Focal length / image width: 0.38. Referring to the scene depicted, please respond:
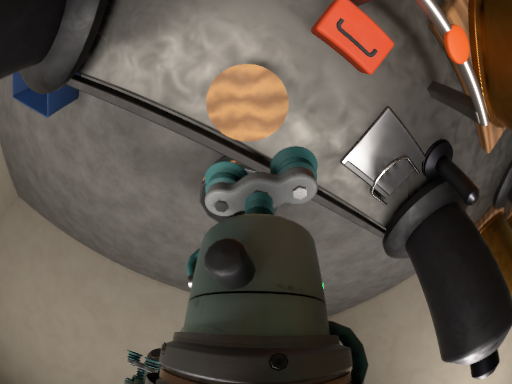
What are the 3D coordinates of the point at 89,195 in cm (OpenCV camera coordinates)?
(-194.5, 4.1, 166.8)

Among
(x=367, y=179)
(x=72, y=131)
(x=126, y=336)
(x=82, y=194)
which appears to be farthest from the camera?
(x=126, y=336)

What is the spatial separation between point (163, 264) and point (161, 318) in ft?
3.72

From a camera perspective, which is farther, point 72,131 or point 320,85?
point 72,131

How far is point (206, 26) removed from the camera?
250mm

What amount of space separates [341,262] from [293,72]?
2548 mm

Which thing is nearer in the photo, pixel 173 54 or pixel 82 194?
pixel 173 54

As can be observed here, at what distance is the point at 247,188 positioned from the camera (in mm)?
109

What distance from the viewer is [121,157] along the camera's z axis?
135.9cm

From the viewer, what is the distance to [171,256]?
91.25 inches

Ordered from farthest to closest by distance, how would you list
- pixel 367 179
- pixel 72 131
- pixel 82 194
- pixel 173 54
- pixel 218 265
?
pixel 82 194
pixel 72 131
pixel 367 179
pixel 173 54
pixel 218 265

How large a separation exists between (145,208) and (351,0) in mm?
2083

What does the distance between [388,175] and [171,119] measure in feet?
1.76

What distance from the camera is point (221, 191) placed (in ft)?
0.37

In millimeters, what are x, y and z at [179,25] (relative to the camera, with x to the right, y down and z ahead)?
(-142, -309, 244)

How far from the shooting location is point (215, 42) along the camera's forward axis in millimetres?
272

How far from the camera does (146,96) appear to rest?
33.3 centimetres

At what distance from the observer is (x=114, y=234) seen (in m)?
2.12

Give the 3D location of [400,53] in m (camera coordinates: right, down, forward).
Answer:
(0.299, -0.287, 0.245)

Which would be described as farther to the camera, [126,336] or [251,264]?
[126,336]

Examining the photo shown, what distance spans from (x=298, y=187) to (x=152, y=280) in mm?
3799

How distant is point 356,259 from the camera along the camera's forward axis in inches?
89.20

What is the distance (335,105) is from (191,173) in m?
1.30
